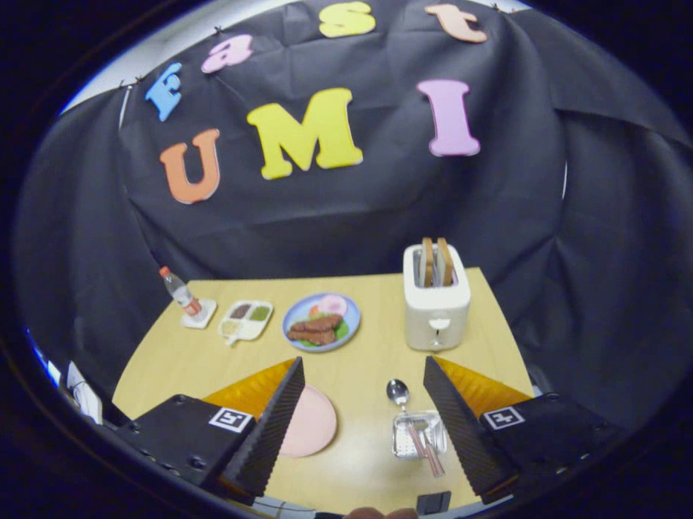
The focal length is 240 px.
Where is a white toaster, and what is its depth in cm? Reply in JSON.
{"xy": [438, 304], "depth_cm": 38.8}
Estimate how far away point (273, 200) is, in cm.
73.1
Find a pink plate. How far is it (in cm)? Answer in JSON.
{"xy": [312, 428], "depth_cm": 32.2}
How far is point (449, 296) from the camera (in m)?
0.395
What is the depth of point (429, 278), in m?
0.456
